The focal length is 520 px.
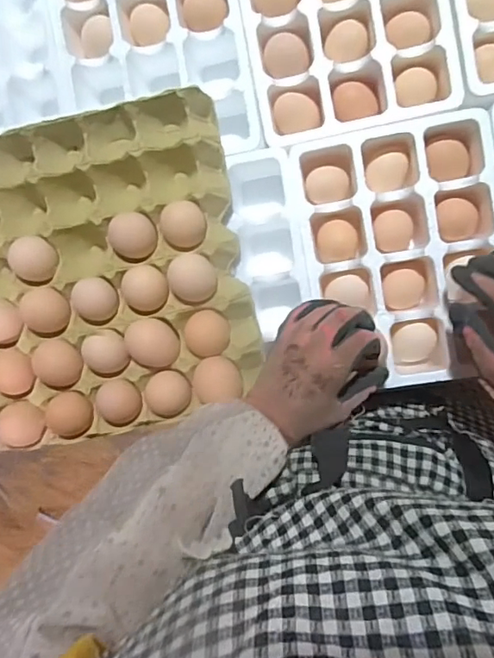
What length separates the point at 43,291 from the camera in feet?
1.603

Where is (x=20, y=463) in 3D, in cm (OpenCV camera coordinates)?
(-64.1, 37.9, 150.5)

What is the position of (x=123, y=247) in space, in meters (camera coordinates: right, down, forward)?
(-0.113, -0.076, 0.481)

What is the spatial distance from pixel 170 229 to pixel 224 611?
1.045ft

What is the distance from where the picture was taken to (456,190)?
48.9 cm

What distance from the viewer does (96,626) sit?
0.308m

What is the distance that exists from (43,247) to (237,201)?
0.660ft

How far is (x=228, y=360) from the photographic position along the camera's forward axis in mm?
471

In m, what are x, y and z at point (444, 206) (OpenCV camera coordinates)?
(0.190, -0.118, 0.491)

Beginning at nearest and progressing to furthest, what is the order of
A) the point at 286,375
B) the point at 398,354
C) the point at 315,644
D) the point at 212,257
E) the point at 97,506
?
the point at 315,644 < the point at 97,506 < the point at 286,375 < the point at 212,257 < the point at 398,354

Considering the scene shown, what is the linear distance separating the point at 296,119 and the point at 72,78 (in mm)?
226

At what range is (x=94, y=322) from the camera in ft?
1.623

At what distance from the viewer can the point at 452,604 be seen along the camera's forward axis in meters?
0.215

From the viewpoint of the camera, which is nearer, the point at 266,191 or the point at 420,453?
the point at 420,453

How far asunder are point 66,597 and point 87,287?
26.0 cm

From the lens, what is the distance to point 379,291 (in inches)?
19.16

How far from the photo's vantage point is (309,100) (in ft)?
1.618

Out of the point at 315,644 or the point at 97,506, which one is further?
the point at 97,506

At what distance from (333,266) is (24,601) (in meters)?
0.361

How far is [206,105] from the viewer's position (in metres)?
0.476

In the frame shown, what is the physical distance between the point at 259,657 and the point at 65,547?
0.176 m

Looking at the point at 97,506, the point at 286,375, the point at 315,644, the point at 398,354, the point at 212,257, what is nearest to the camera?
the point at 315,644

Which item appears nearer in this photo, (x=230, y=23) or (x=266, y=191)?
(x=230, y=23)
